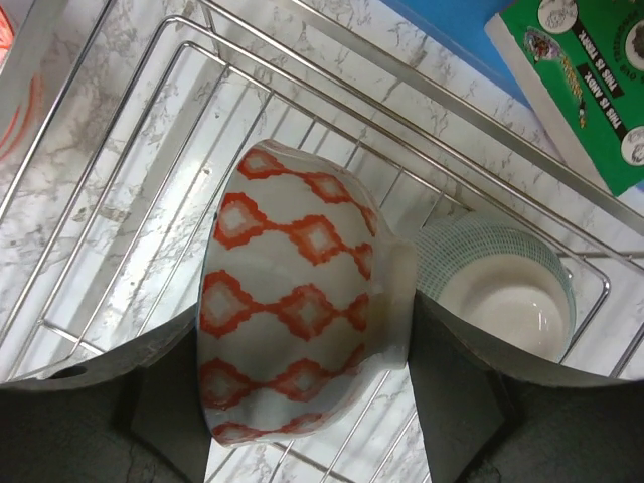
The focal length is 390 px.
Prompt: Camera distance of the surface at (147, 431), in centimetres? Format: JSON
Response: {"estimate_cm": 7.5}

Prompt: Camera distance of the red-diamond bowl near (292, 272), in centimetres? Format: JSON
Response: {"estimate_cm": 10.4}

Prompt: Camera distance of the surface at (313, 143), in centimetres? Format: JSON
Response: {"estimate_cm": 25.9}

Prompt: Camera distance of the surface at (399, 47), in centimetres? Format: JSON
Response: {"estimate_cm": 25.2}

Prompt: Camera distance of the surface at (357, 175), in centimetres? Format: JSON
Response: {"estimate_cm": 26.1}

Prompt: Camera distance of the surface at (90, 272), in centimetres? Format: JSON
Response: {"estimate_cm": 26.6}

